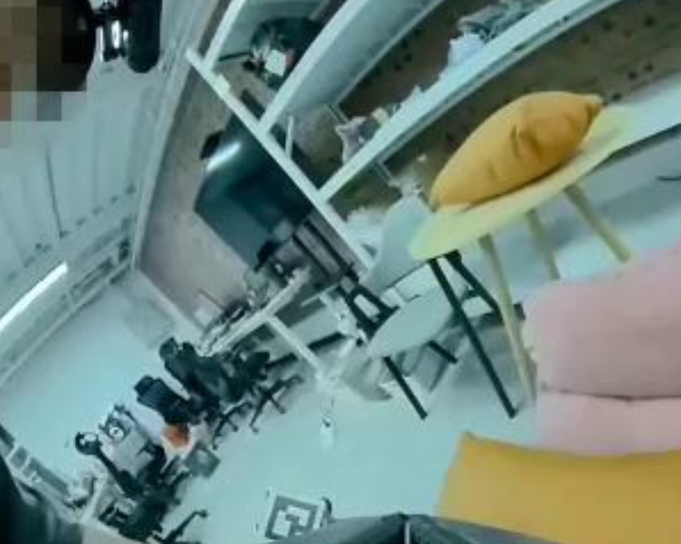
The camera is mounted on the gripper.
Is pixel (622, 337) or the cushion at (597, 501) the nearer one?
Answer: The cushion at (597, 501)
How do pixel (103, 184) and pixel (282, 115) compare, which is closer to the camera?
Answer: Pixel (282, 115)
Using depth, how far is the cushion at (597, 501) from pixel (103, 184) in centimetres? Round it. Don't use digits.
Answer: Four hundred sixty-eight centimetres
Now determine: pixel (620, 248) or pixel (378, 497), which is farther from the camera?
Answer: Pixel (378, 497)
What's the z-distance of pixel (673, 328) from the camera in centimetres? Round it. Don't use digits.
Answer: Twenty-nine centimetres
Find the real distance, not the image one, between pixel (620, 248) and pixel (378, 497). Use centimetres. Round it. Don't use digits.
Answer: One hundred twenty-nine centimetres
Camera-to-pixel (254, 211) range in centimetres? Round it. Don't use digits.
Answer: Two hundred forty-five centimetres
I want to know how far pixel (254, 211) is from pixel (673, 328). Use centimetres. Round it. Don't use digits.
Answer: Two hundred forty-two centimetres
